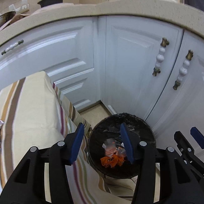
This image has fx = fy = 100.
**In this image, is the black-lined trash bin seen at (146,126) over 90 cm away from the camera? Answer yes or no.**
No.

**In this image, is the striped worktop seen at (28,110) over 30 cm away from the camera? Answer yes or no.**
No.

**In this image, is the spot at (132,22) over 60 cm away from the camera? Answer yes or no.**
No.

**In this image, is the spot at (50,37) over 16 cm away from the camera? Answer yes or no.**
Yes.

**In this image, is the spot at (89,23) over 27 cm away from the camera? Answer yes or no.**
Yes.

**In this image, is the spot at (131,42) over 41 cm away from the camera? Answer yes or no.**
No.

